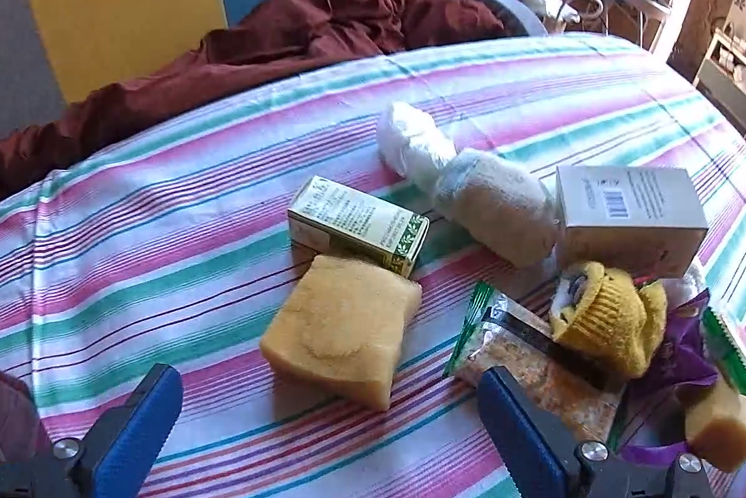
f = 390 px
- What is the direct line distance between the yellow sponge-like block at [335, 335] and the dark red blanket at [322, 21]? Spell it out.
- forty-three centimetres
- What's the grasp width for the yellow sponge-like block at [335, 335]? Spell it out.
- six centimetres
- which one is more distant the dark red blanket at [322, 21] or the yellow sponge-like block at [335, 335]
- the dark red blanket
